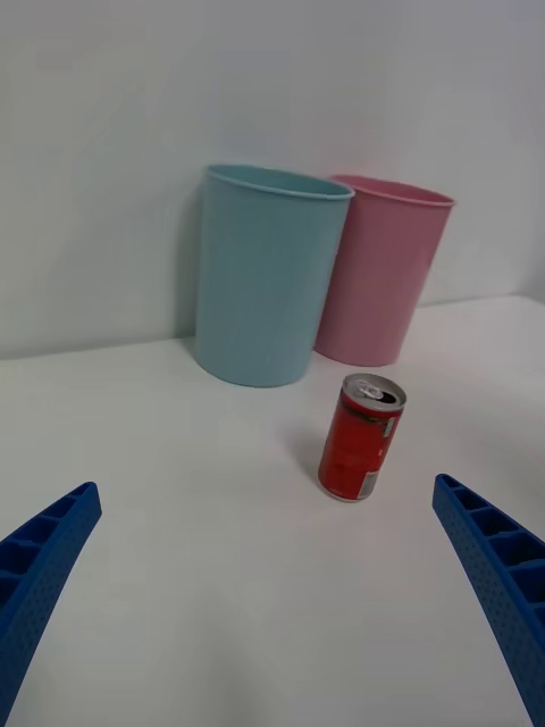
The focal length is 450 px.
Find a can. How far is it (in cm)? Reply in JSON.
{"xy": [359, 437], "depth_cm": 35.6}
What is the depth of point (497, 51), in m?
0.64
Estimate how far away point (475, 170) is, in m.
0.74
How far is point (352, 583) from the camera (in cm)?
31.8
